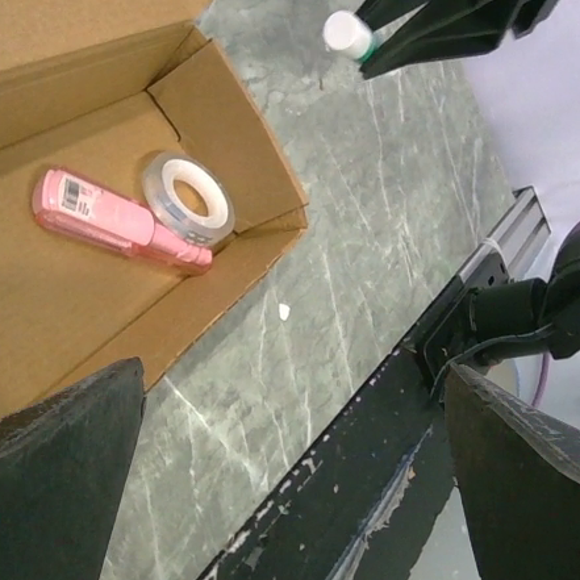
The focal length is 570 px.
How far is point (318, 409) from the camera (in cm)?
33.6
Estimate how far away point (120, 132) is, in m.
0.269
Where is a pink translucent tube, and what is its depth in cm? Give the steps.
Pixel: (82, 211)
Endpoints: (34, 190), (207, 268)
Size in the image = sqrt((207 - 34)**2 + (268 - 190)**2) = 190 px
True size ~ 8.4 cm
Depth = focal length * true size / size in the image = 570 * 8.4 / 190 = 25.2 cm
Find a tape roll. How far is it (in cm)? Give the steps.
Pixel: (203, 229)
Endpoints: (151, 163), (224, 236)
Size in the image = sqrt((224 - 151)**2 + (236 - 163)**2) = 103 px
True size ~ 4.8 cm
Depth = focal length * true size / size in the image = 570 * 4.8 / 103 = 26.6 cm
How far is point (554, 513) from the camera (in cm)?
8.0
